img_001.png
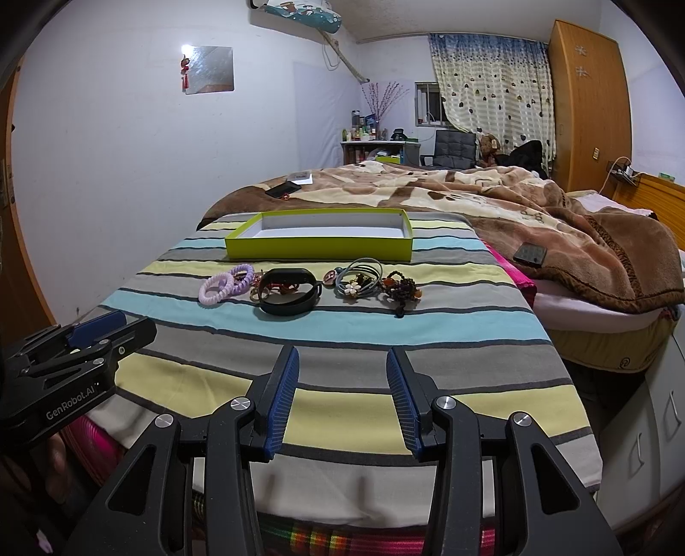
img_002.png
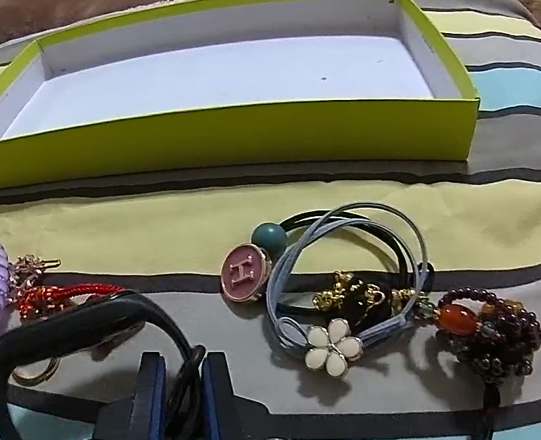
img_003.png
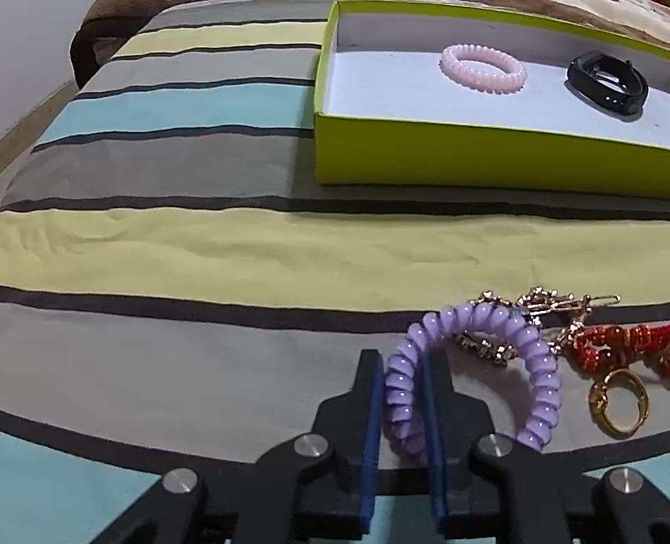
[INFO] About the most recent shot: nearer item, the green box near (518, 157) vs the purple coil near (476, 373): the purple coil
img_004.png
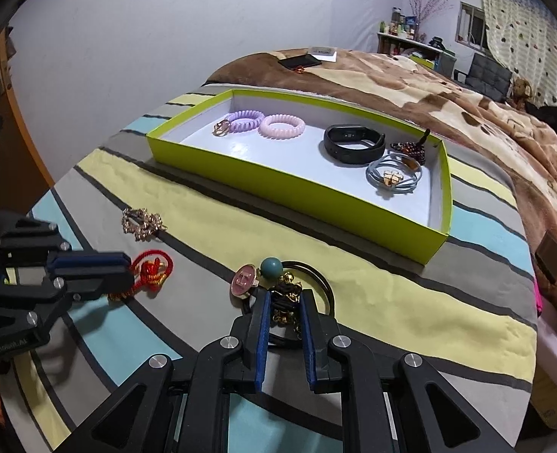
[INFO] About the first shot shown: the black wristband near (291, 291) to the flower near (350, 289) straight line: 70 millimeters
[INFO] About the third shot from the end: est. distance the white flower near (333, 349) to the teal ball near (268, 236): 50 millimeters
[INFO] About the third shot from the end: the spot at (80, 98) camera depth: 263 millimeters
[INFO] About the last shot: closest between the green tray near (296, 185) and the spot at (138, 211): the green tray near (296, 185)
